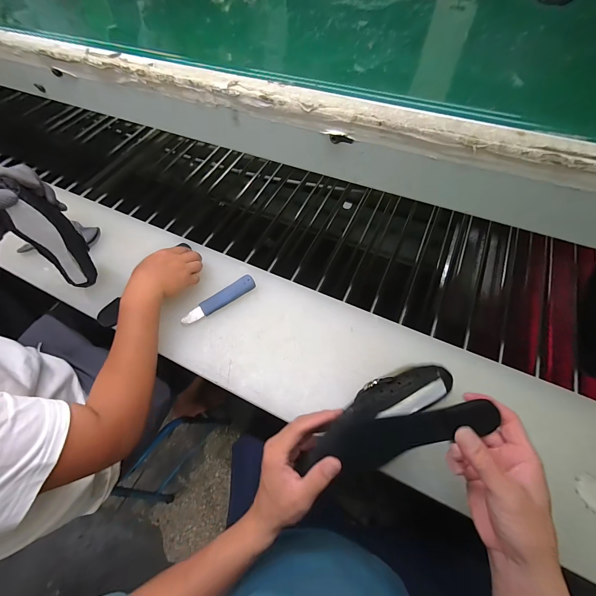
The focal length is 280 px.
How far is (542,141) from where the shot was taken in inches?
10.37

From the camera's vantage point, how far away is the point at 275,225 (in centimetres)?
75.4

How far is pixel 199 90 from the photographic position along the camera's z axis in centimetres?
36.3

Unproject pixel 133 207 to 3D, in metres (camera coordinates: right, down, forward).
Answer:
(-0.458, -0.252, 0.779)

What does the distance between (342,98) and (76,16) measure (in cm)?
200.4

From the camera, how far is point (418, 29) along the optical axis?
43.9 cm

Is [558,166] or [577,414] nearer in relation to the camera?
[558,166]

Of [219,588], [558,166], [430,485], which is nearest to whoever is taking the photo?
[558,166]

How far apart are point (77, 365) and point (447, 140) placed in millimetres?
759

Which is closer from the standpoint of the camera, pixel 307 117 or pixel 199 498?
pixel 307 117

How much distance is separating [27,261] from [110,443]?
1.788 ft

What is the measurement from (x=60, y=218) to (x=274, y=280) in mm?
378

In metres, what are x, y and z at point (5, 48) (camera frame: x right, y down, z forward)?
(-0.484, -0.413, 0.464)

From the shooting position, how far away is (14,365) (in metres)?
0.45

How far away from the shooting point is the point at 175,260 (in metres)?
0.52

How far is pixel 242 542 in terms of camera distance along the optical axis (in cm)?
33.7

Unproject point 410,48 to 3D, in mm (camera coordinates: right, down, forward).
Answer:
(161, -357, 399)

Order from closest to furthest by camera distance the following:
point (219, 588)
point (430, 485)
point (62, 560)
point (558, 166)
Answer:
point (558, 166)
point (219, 588)
point (430, 485)
point (62, 560)

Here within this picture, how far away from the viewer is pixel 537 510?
26.1cm

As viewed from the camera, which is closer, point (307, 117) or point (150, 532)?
point (307, 117)

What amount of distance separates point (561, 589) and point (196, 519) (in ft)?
3.52

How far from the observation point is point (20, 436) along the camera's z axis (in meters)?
0.30

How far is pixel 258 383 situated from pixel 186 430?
830mm
